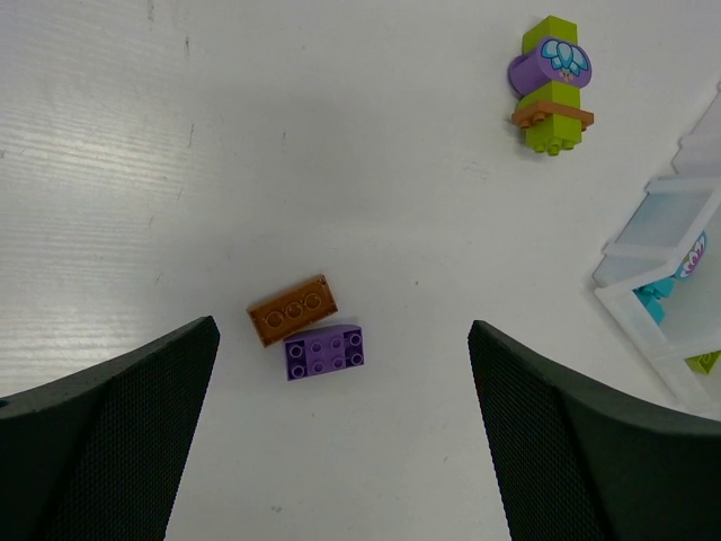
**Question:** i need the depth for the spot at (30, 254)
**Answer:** 27.4 cm

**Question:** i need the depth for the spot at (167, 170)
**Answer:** 29.7 cm

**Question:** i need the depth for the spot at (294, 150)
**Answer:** 32.7 cm

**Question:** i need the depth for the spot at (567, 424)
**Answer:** 7.9 cm

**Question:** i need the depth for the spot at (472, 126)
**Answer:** 38.3 cm

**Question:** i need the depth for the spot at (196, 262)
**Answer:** 31.3 cm

